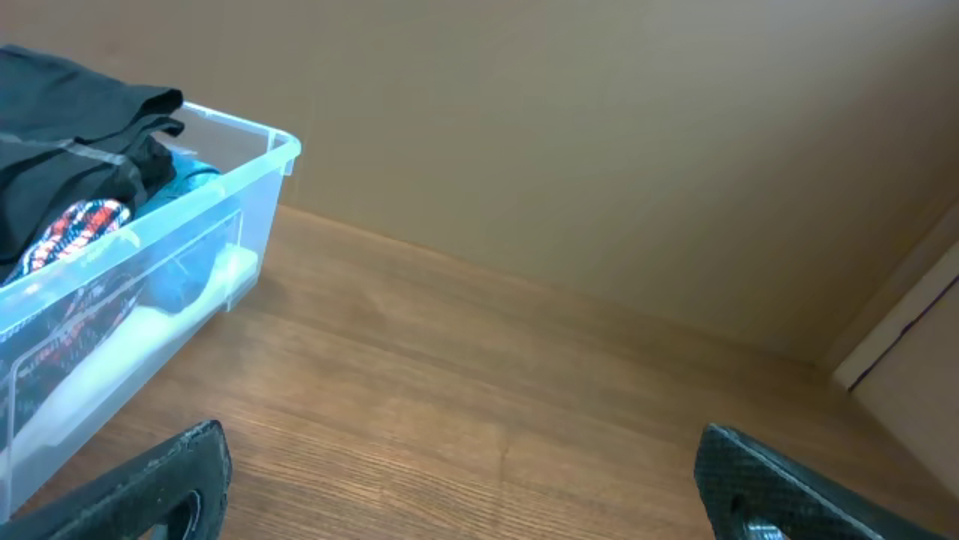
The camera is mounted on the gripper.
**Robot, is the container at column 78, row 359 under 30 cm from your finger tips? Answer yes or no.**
Yes

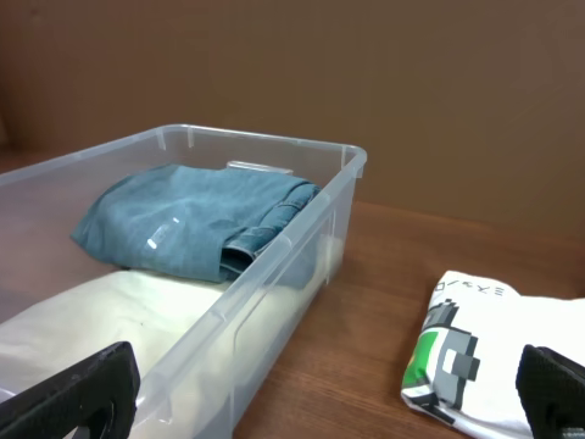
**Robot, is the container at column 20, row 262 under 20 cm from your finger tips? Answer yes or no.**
No

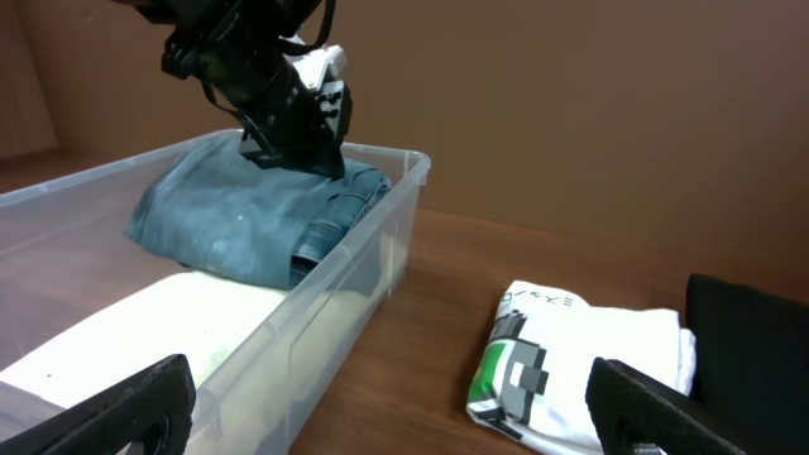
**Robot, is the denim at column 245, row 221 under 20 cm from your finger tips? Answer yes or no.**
No

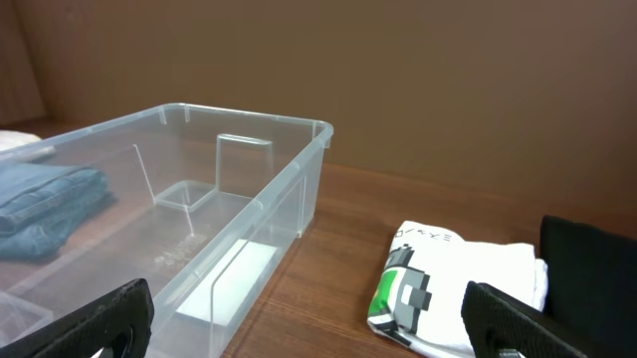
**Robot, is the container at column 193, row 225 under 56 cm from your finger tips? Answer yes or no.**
Yes

